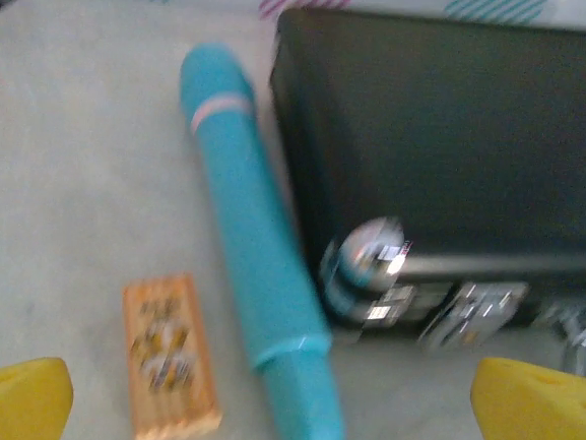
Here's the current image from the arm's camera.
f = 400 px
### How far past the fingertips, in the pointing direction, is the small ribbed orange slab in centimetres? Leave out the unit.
4.1

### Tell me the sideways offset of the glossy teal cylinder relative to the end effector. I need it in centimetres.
0.6 to the left

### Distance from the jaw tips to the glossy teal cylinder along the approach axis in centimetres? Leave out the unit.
7.1

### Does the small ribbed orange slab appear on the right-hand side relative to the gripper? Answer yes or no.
no

